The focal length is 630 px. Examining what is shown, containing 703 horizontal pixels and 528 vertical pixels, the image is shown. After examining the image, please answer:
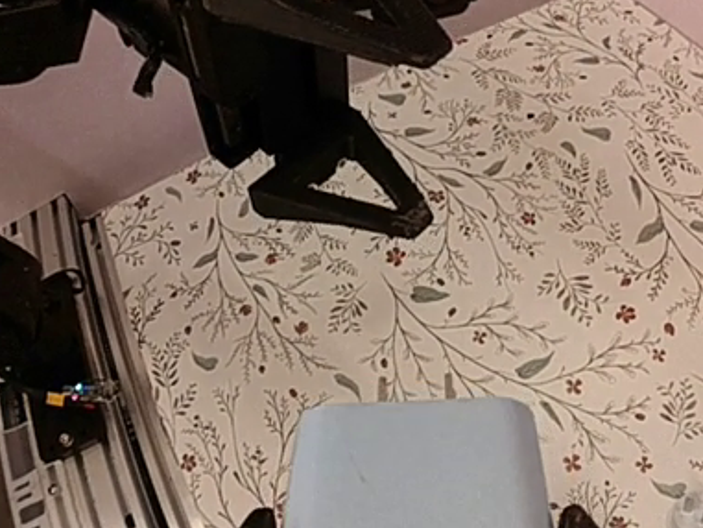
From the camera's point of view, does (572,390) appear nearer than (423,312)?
Yes

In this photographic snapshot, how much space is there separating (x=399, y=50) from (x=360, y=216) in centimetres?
9.2

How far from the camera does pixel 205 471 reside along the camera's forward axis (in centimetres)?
48.2

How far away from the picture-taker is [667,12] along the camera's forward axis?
668 mm

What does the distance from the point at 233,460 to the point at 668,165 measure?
1.586 feet

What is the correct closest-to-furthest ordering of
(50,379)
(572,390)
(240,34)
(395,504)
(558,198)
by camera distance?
(395,504) < (240,34) < (572,390) < (50,379) < (558,198)

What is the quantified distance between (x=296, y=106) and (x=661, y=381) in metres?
0.357

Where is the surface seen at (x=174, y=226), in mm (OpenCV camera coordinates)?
(-183, -37, 632)

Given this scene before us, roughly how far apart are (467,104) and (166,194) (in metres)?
0.338

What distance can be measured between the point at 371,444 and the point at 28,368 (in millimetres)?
505

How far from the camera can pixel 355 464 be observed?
0.305ft

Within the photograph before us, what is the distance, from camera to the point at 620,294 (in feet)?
1.627

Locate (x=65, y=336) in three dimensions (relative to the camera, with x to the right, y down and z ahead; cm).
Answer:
(-26.8, 7.1, 54.8)

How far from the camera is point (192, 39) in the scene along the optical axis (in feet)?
0.709

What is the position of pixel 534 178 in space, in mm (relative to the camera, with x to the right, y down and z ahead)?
(174, -81, 580)

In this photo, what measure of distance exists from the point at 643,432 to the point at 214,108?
0.380 meters

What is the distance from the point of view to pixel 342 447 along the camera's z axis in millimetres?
96

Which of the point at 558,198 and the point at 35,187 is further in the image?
the point at 35,187

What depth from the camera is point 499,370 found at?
19.06 inches

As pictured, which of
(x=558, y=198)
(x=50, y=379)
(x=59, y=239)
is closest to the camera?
(x=50, y=379)

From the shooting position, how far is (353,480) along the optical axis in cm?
9.1

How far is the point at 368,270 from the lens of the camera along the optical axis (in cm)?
56.0

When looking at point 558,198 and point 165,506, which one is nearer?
point 165,506
